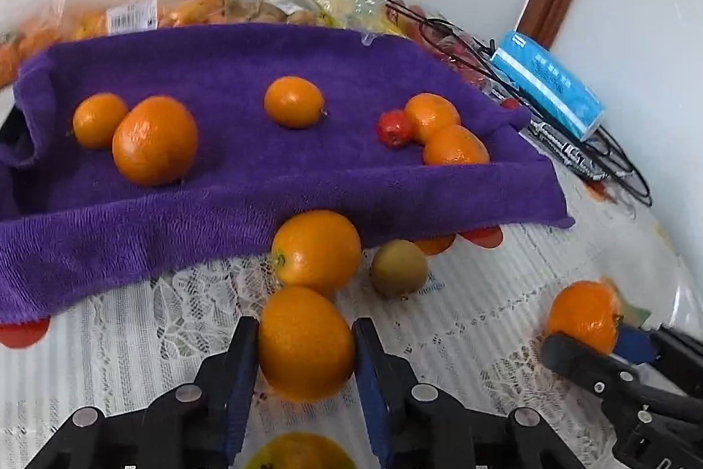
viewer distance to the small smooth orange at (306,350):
0.099 meters
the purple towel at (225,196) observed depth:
0.121 meters
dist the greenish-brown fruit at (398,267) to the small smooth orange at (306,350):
0.058 meters
